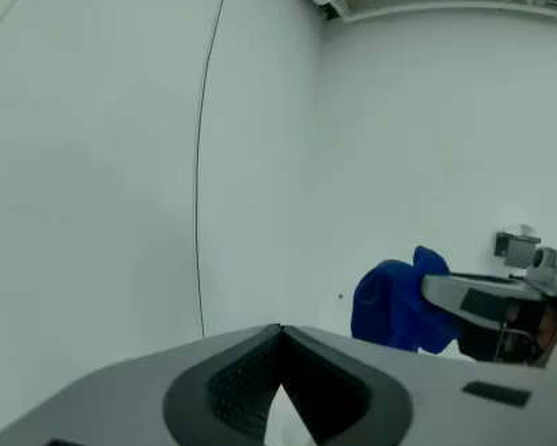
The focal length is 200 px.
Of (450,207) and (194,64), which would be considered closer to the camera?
(194,64)

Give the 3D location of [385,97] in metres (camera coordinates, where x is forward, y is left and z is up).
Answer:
(0.983, -0.603, 0.714)

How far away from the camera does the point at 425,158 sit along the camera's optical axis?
85.6cm

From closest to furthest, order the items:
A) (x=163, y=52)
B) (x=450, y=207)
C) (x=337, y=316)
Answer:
(x=163, y=52) → (x=450, y=207) → (x=337, y=316)

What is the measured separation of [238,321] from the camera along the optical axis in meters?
0.93

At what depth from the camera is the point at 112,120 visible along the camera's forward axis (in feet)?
1.39

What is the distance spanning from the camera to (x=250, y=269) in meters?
0.96

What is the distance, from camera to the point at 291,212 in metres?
1.17

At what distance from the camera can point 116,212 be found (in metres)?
0.47

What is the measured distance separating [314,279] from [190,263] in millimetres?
714

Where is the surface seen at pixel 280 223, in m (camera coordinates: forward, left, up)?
(1.100, -0.011, -0.004)

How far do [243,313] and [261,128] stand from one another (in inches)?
34.95

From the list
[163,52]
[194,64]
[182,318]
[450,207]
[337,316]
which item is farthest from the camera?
[337,316]

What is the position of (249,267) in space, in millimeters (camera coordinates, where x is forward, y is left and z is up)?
(950, 138, -209)

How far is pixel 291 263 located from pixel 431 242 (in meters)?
0.77

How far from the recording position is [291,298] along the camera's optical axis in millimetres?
1222

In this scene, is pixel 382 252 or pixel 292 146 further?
pixel 292 146

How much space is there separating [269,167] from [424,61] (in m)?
1.10

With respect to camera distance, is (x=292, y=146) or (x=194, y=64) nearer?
(x=194, y=64)

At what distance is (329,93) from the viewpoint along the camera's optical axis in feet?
3.90

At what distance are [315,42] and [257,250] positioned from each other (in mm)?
1451

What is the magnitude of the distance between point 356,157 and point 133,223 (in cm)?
107.3

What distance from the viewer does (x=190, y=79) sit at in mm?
577
